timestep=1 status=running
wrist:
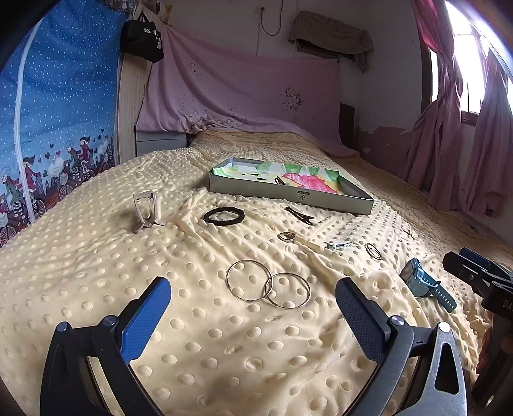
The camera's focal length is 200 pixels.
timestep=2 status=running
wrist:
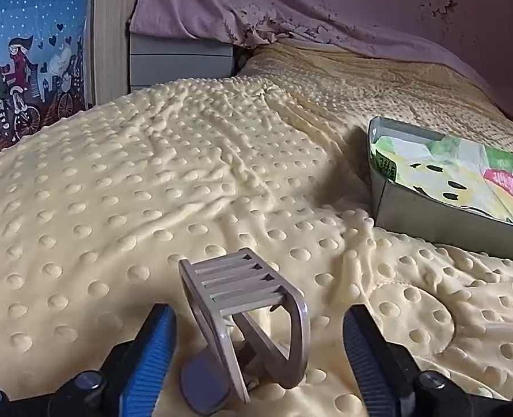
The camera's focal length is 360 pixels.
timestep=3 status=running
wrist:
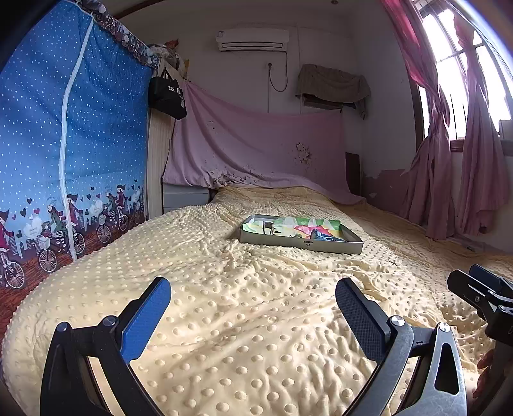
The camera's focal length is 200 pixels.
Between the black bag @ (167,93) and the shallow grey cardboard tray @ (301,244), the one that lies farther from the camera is the black bag.
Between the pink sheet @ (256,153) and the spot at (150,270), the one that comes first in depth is the spot at (150,270).
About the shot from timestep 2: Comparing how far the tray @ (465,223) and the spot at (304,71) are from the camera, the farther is the spot at (304,71).
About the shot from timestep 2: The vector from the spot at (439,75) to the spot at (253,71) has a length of 63.2 cm.
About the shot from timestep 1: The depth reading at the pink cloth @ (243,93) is 143.7 cm.
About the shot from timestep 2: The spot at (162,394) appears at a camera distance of 11.7 cm.
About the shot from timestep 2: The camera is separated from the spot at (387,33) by 117.0 cm.
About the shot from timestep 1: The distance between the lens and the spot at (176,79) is 121.9 cm.
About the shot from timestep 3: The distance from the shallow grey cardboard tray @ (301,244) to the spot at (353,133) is 191.7 cm.
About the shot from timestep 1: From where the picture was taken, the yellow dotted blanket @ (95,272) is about 14.5 cm away.
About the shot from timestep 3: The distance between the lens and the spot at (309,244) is 50.4 cm.
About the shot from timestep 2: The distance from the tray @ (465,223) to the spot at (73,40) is 101.3 cm.
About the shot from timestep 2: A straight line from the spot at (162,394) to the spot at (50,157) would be 21.9 cm long.
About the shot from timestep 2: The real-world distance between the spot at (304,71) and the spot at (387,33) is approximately 53.2 cm.
